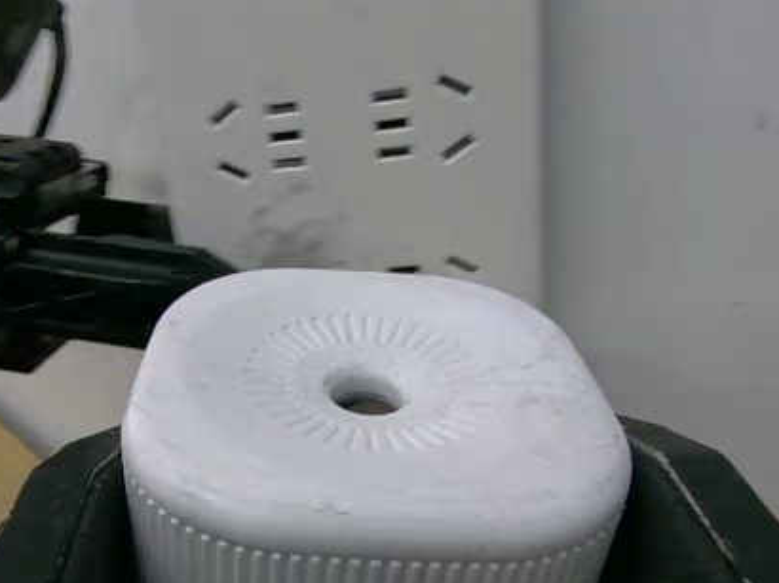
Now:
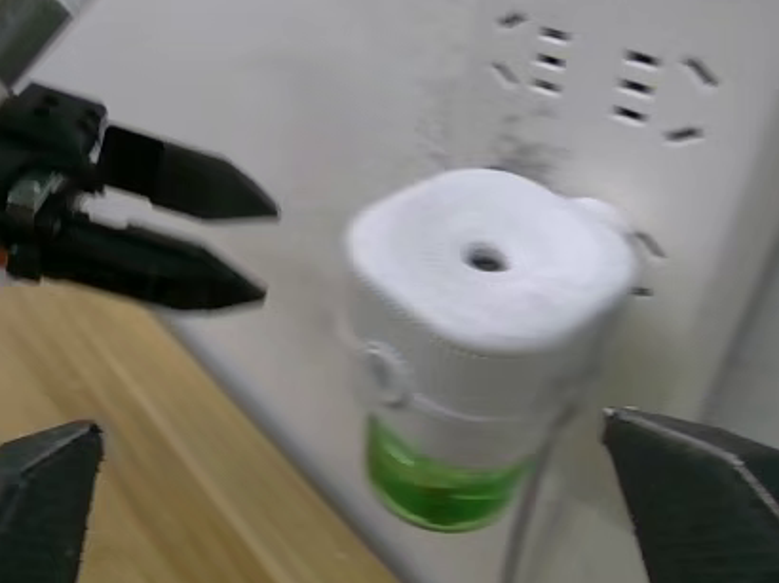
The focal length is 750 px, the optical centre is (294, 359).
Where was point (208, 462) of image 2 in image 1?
hidden
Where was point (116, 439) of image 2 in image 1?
out of view
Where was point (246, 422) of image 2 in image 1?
hidden
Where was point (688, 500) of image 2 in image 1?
on the gripper
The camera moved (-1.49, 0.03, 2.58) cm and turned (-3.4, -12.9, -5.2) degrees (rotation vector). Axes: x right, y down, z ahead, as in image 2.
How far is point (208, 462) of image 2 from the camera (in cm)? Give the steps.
In image 1: hidden, so can't triangulate
Depth ≈ 46.0 cm
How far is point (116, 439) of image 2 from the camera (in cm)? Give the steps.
In image 1: out of view, so can't triangulate
Depth ≈ 47.5 cm
